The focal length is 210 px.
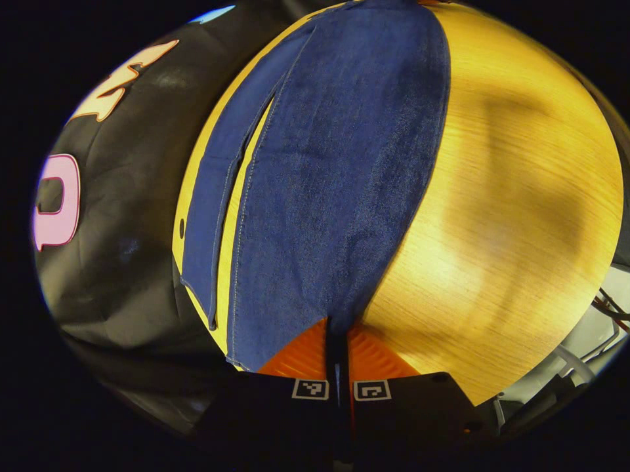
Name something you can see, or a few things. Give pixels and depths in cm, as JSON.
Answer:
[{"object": "wooden table", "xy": [513, 196], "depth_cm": 6.8}]

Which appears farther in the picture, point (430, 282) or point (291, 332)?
point (291, 332)

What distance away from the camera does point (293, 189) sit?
0.170 m

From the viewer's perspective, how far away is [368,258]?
12.4 cm

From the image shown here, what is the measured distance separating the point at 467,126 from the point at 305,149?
0.126 metres

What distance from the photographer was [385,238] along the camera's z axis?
4.64 inches

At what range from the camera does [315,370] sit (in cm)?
7.7

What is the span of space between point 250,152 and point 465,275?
0.263 metres

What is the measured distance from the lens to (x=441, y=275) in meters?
0.095

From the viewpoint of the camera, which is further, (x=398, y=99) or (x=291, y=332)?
(x=291, y=332)

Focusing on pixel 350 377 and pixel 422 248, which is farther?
pixel 422 248

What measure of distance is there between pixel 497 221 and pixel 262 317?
0.216 metres

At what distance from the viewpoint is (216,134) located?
335 millimetres

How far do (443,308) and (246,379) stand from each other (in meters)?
0.106

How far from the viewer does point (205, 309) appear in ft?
1.084

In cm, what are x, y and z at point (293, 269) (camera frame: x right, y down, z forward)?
(-1.8, 3.0, 16.7)

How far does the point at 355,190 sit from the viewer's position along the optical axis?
132 millimetres

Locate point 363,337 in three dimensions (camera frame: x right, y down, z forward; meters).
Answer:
(0.026, 0.068, 0.107)
